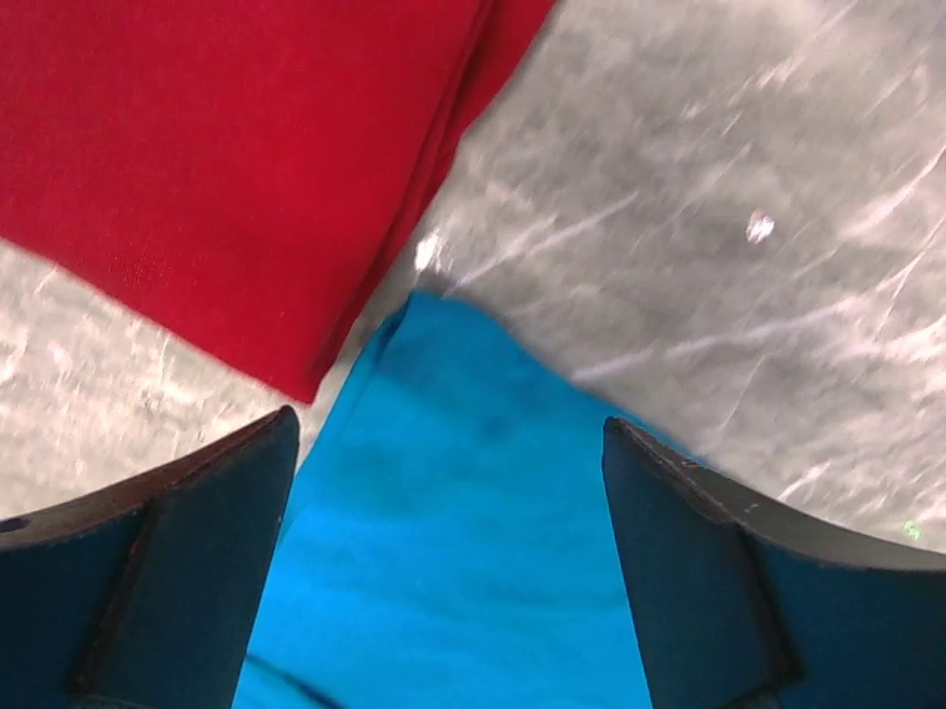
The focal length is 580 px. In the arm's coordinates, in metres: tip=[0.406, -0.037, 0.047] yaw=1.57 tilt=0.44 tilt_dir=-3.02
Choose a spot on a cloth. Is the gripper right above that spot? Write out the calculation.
Cloth: pixel (228, 161)
Spot straight below the gripper: (459, 368)
Offset right in the picture ≈ -0.053 m
Offset up in the picture ≈ 0.064 m
Picture right, in the arm's axes = (cos(yaw), sin(yaw)) = (cos(1.57), sin(1.57)) = (0.001, 1.000)
Picture up, in the arm's axes = (-sin(yaw), cos(yaw)) = (-1.000, 0.001)
Move = offset right * picture right + offset up * picture up = -0.053 * (0.001, 1.000) + 0.064 * (-1.000, 0.001) = (-0.064, -0.053) m
Goal = tip + move = (0.406, -0.037) + (-0.064, -0.053) = (0.342, -0.090) m
Length of the move = sqrt((-0.064)^2 + (-0.053)^2) = 0.083 m
Lined up (within 0.02 m)? 0.083 >= 0.02, so no
